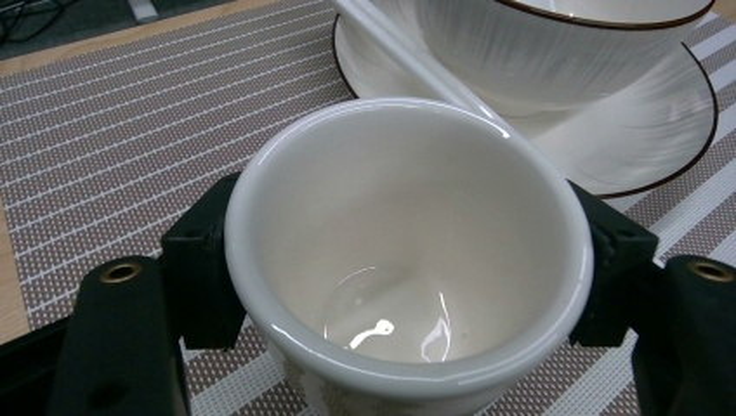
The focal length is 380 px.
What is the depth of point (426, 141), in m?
0.097
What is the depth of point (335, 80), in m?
0.212
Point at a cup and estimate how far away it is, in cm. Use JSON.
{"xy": [410, 252], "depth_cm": 12.6}
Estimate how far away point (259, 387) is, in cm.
12.4
